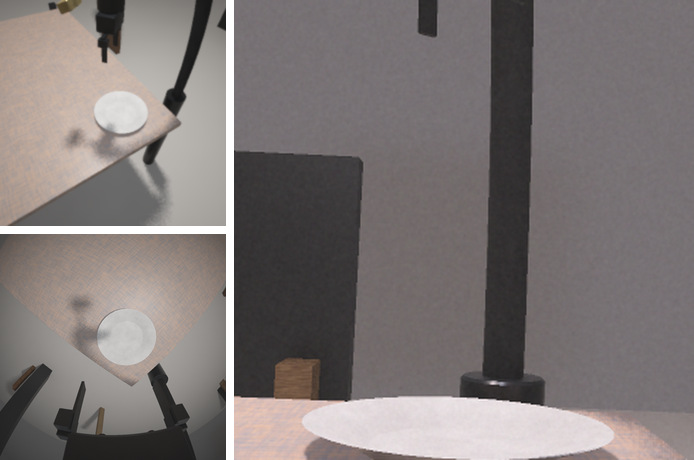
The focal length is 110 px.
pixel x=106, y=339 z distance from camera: 16.6 inches
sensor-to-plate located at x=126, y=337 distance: 16.5 inches
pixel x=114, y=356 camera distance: 17.4 inches
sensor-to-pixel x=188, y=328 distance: 15.5 inches
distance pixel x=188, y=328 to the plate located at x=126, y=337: 10.8 inches
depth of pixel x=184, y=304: 14.1 inches
